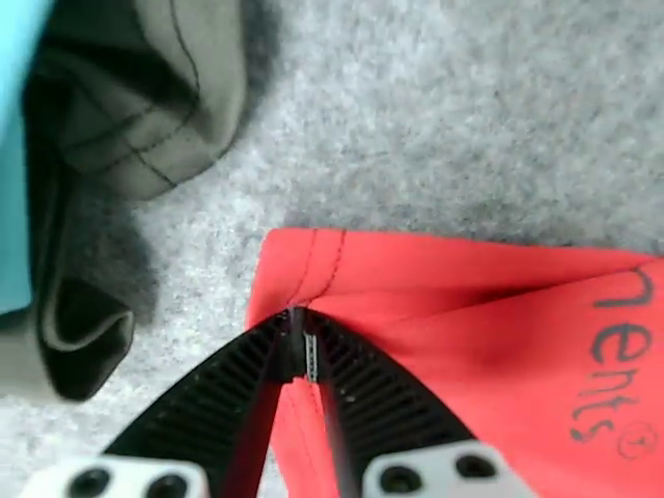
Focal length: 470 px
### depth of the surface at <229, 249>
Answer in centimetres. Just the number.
12.0

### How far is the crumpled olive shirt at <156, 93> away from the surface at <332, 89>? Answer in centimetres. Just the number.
3.8

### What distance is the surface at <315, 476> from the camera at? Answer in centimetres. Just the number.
14.4

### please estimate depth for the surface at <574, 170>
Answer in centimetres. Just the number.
10.6

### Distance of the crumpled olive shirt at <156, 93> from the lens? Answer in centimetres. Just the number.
10.2

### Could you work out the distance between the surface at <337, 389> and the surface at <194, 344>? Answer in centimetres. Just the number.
5.4

